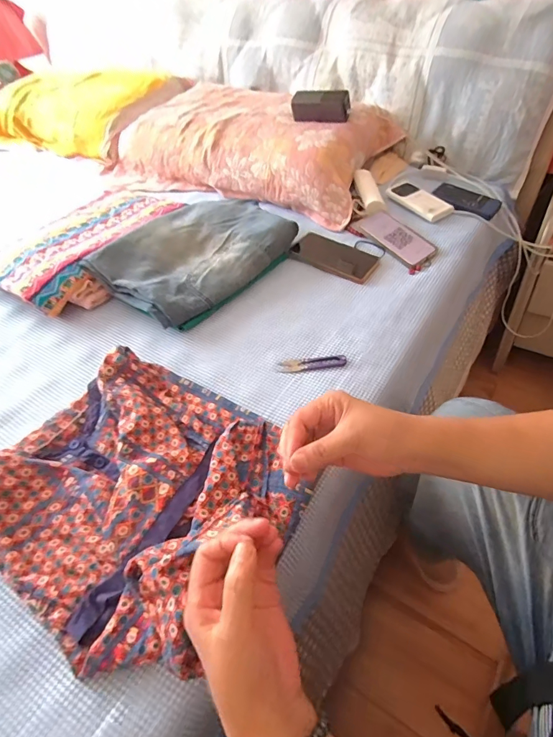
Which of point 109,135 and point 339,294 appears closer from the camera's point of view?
point 339,294

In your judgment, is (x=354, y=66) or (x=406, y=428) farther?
(x=354, y=66)

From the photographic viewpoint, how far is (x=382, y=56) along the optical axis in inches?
35.65

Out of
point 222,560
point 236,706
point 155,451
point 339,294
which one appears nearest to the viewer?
point 236,706

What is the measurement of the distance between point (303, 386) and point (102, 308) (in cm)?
39.1

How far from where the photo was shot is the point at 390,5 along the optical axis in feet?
2.987

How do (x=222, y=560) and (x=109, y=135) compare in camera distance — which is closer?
(x=222, y=560)

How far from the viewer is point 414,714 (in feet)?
2.295

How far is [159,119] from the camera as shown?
41.44 inches

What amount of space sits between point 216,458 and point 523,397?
94.2 centimetres

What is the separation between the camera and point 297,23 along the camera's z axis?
3.409ft

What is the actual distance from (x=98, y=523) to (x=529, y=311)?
3.260 ft

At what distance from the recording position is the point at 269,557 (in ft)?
1.106

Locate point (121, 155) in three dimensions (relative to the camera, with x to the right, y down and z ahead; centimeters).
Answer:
(-39.3, -56.3, 111.2)

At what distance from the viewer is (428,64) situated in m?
0.849

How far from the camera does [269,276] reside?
754 mm

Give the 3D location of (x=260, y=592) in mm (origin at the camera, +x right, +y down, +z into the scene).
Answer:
(-8, 176, 336)

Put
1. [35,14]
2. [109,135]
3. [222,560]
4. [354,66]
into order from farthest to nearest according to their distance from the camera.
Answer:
[35,14] → [109,135] → [354,66] → [222,560]

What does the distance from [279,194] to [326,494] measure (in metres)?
0.666

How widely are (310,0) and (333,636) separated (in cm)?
143.6

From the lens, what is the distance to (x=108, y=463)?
54.3cm

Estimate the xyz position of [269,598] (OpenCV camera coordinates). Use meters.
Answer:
(-0.001, 0.182, 0.337)

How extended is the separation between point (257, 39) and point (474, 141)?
663 millimetres
